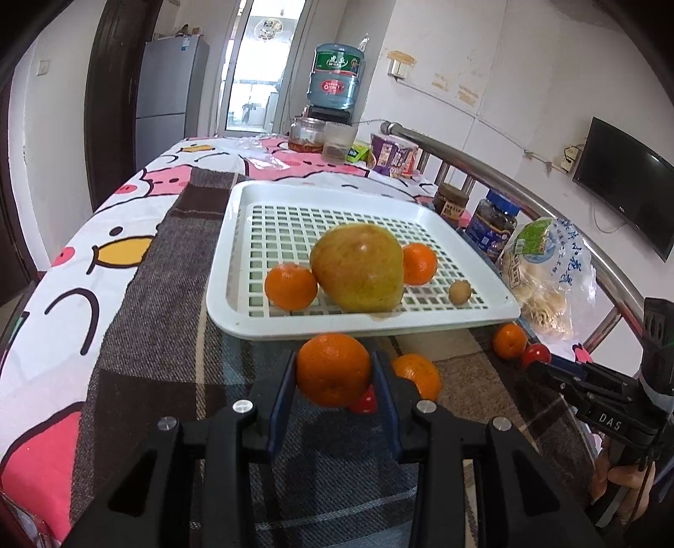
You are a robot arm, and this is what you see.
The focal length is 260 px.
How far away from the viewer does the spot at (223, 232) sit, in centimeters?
roughly 21.8 cm
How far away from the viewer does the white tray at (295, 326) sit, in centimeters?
roughly 15.8 cm
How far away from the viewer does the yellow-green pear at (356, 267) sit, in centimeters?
roughly 17.2 cm
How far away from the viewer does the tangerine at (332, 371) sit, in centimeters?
roughly 10.8 cm
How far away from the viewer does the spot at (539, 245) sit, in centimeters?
roughly 28.5 cm
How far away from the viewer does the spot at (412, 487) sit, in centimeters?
roughly 12.2 cm
